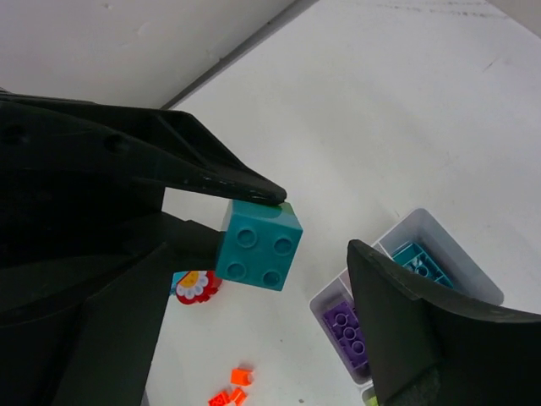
To come in line with the gripper, the purple brick at (341, 319) has to travel across the image to the left.
In terms of distance from the viewer, the teal brick at (262, 238) is, compared with the purple brick at (341, 319), closer.
Looking at the image, the teal brick at (262, 238) is positioned relative to the purple brick at (341, 319) in this vertical direction: up.
